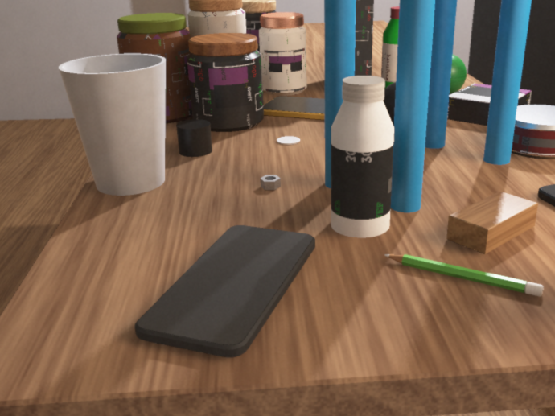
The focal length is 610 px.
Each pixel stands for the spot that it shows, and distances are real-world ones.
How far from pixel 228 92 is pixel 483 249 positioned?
37.1cm

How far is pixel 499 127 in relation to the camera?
578 millimetres

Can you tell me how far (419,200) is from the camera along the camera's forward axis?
49.8 centimetres

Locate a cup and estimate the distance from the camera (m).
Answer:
[120, 118], 0.517 m

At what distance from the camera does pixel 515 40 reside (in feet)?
1.78

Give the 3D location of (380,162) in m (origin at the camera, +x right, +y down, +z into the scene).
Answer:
(0.074, -0.033, 0.438)

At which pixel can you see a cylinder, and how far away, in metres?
[194, 137], 0.635 metres

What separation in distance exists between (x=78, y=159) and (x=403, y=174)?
2267 millimetres

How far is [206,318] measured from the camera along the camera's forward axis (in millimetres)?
356

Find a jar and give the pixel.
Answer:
(226, 80)

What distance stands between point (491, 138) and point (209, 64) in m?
0.31

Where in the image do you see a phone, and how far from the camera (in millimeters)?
(228,292), 381 millimeters

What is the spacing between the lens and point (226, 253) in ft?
1.41

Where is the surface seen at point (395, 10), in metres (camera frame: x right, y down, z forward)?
(0.161, -0.269, 0.834)

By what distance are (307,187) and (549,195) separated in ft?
0.68

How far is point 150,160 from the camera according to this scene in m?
0.55

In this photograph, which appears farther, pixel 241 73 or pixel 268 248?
pixel 241 73

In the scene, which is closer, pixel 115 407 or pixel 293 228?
pixel 115 407

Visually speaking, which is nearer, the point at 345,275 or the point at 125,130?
the point at 345,275

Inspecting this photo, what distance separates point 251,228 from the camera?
464mm

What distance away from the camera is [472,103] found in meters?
0.71
